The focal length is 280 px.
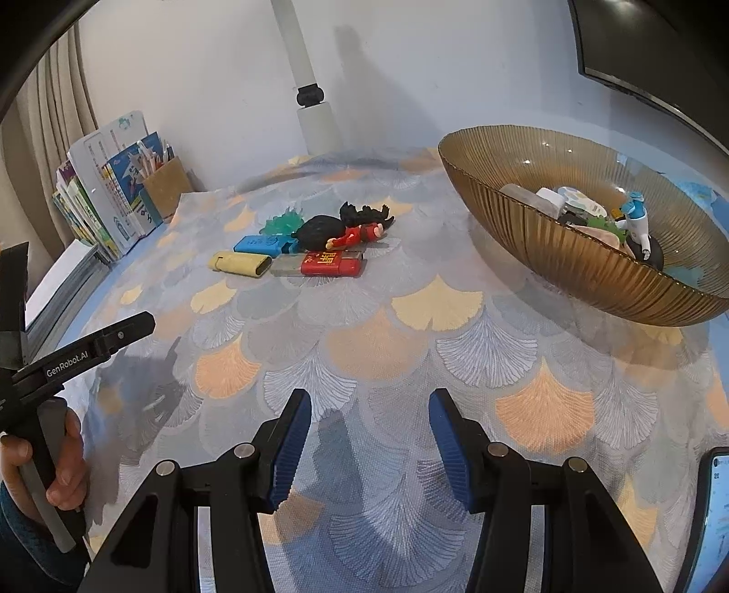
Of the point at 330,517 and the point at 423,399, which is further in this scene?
the point at 423,399

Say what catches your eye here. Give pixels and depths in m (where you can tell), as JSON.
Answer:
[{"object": "amber glass bowl", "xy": [510, 201]}, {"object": "phone", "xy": [711, 511]}, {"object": "blue highlighter", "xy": [263, 244], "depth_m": 0.244}, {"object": "red lighter", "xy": [331, 263], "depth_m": 0.203}, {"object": "black-haired figurine", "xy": [346, 228], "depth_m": 0.221}, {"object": "white lamp post", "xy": [315, 105], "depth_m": 0.277}]

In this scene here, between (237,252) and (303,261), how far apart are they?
9.4 cm

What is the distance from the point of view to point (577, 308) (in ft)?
0.475

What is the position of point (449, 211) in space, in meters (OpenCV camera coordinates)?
(0.077, -0.103, 0.241)

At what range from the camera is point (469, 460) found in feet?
0.222

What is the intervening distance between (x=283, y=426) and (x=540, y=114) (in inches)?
18.21

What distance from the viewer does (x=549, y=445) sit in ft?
0.332

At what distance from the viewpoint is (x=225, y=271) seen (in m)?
0.247

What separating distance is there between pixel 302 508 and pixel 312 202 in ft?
0.921

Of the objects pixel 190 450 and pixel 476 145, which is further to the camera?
pixel 476 145

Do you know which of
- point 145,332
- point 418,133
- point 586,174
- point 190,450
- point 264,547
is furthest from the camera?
point 418,133

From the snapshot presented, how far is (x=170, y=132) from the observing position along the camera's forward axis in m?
0.393

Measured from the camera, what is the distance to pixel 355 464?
0.385ft

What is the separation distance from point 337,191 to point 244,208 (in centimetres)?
14.0

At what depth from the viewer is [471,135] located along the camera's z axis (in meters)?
0.204

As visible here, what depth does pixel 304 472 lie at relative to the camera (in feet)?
0.387

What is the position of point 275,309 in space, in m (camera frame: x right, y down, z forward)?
(-0.067, -0.010, 0.198)
